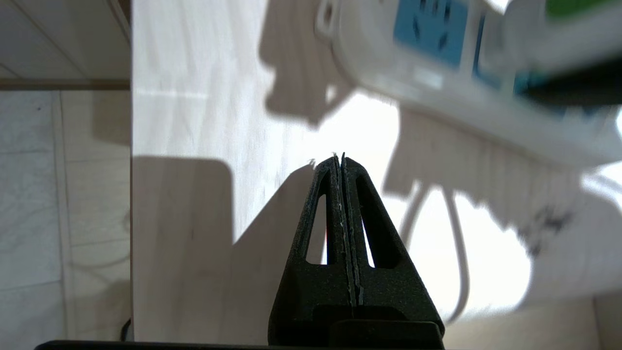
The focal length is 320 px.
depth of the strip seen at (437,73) 136 mm
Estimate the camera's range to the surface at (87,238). 745 mm
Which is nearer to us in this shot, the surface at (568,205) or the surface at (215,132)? the surface at (215,132)
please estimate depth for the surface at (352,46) 138 mm
